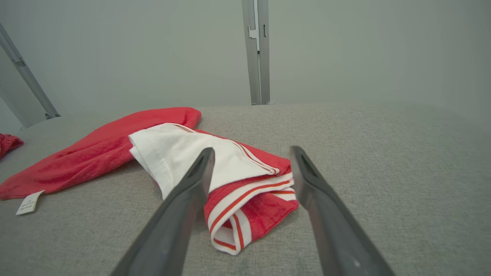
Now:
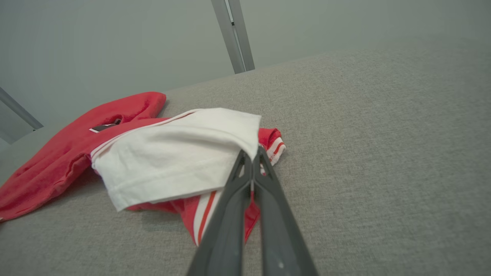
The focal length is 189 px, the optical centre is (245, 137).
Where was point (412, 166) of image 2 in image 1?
[399, 205]
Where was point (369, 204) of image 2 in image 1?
[366, 226]
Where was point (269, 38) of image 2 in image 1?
[287, 78]
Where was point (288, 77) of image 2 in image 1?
[307, 118]
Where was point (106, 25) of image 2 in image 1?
[148, 38]
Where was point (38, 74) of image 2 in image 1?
[70, 65]
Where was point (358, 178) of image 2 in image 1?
[359, 207]
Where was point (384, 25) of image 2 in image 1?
[386, 86]
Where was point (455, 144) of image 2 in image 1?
[431, 194]
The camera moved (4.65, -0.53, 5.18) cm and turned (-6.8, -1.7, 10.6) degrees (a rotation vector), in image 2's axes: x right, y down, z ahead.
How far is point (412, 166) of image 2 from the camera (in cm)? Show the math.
In image 1: (399, 205)
Lens distortion: too large to triangulate
Estimated depth ≈ 13.7 cm
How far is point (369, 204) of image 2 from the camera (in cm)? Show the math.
In image 1: (366, 226)
Lens distortion: small
Without the rotation = (366, 226) rotated by (6.8, 1.7, -10.6) degrees = (381, 178)
Parallax in y = 178 - 204 = -26 px
Pixels from centre = 178 - 137 = 41 px
Depth = (focal length * move down - pixels from centre * move ahead) / parallax = (189 * (-0.53) - 41 * 5.18) / (-26) = (-100.17 - 212.38) / (-26) = -312.55 / (-26) = 12.0 cm
